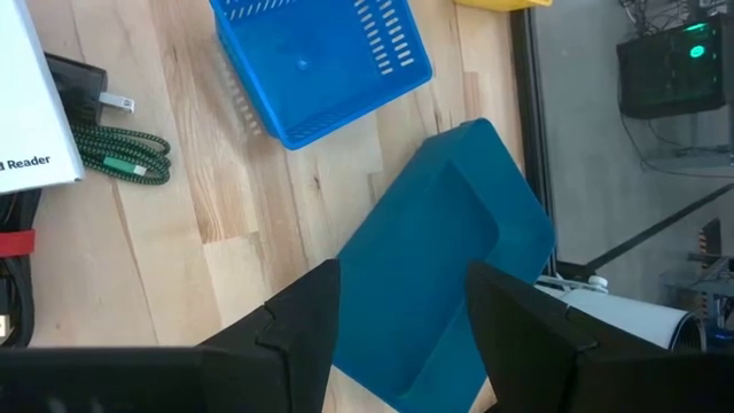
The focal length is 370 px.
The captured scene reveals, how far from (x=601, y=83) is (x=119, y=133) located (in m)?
2.675

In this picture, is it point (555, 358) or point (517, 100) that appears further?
point (517, 100)

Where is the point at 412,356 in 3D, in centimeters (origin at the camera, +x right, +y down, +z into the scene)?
(4.8, 15.7, 39.7)

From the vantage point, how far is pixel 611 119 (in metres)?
2.340

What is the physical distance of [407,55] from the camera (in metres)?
0.326

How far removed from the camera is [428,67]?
0.317 meters

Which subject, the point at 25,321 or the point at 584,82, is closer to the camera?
the point at 25,321

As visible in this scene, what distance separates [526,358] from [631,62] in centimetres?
294.5

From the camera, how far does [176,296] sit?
0.271m

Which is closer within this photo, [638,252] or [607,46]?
[607,46]

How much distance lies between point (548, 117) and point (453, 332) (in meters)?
1.894

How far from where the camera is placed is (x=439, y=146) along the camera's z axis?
35.5 cm

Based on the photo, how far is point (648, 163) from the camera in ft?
8.645

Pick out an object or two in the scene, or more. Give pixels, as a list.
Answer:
- green braided cable (120,155)

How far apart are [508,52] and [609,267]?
241.4 cm

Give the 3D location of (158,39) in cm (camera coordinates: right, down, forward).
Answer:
(-14.7, -11.9, 25.9)

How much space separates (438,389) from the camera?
1.235ft

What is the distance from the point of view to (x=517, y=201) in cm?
41.2
